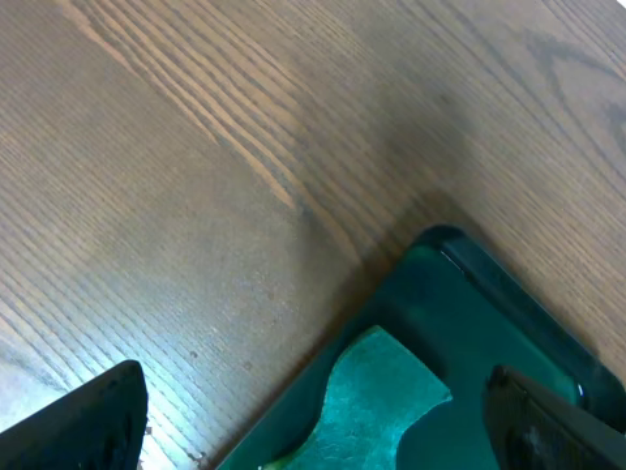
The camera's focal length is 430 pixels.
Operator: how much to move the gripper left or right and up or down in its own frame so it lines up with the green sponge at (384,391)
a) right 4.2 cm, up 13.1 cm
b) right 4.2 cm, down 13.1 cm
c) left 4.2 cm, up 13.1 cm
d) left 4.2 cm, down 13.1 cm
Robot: b
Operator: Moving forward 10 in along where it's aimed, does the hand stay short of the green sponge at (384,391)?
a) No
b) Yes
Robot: a
